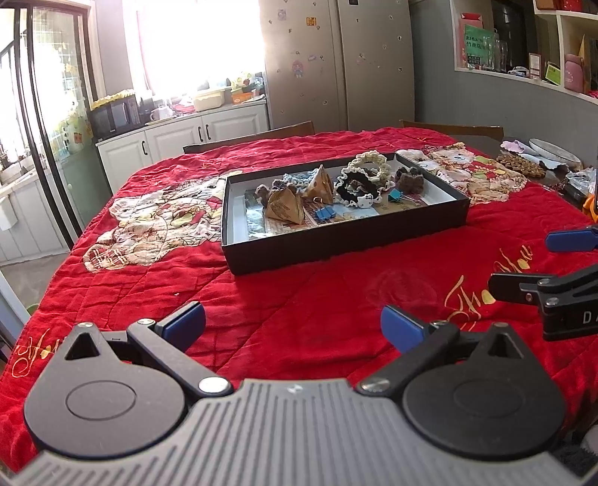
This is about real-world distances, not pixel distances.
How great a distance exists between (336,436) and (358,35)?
173.0cm

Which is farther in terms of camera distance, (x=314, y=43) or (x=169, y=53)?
(x=169, y=53)

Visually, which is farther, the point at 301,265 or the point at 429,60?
the point at 429,60

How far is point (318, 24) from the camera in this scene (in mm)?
1203

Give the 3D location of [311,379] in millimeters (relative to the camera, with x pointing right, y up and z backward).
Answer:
(11, -106, -188)

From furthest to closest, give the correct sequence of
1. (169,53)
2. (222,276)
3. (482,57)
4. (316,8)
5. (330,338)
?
(169,53), (316,8), (482,57), (222,276), (330,338)

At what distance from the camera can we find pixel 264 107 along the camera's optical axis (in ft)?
5.775

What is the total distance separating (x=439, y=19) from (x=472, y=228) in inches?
60.08

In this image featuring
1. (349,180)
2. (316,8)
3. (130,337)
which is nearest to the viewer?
(130,337)

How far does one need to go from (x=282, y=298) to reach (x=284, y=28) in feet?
4.959

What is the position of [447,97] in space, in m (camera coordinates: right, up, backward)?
(0.852, 0.787, -1.257)

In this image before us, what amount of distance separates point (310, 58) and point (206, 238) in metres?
1.380

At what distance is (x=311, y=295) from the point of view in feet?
0.868

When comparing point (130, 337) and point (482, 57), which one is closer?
point (130, 337)

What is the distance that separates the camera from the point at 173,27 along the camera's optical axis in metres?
1.666

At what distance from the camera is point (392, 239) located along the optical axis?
0.318 metres

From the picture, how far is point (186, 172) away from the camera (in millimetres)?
621

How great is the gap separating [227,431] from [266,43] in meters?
1.622

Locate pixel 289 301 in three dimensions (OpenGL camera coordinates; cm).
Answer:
(-0.6, -6.1, -26.2)

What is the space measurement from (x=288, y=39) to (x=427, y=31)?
2.766ft

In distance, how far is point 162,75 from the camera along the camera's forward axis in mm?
1883

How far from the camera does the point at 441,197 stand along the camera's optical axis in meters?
0.375

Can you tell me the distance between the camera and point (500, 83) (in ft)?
2.776
